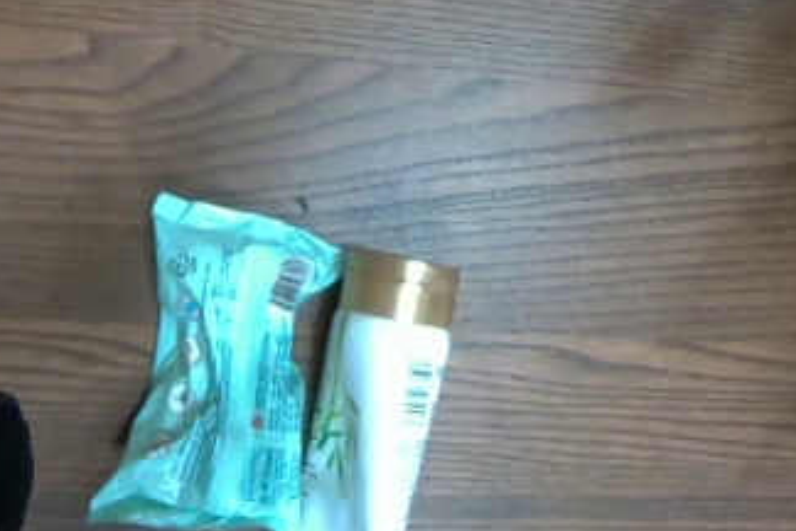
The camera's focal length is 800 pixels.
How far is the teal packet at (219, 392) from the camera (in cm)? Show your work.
Physical size ≈ 12.2 cm
Edges: (191, 526), (256, 218)
Apparent size = √((256 − 191)² + (526 − 218)²) = 315 px
Distance = focal length × physical size ÷ apparent size = 800 × 12.2 ÷ 315 = 31.0 cm
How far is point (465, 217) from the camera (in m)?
0.369
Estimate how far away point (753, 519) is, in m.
0.380
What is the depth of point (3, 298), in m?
0.326
